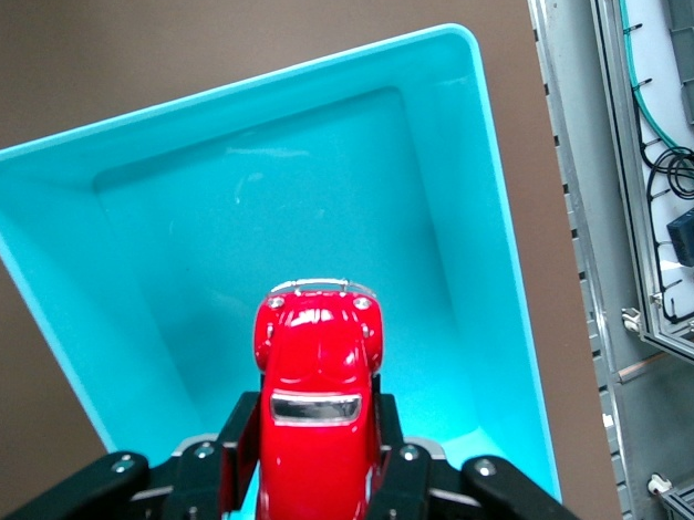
Would the red beetle toy at (317, 381) be farther from the viewpoint than point (10, 474)? Return JSON. Answer: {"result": false}
Note to self: check how much farther point (285, 52) is from the camera than point (84, 508). In centimetres, please. Return JSON. Answer: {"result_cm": 19.1}
Check if point (230, 243) is closer to camera than point (146, 438). Return JSON. Answer: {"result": false}
Find the depth of point (117, 85). In centimetres, please. Return JSON. Answer: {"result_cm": 27.1}
Need depth of point (227, 367) from the camera. In centimetres, please. Return JSON. Answer: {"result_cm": 32.0}
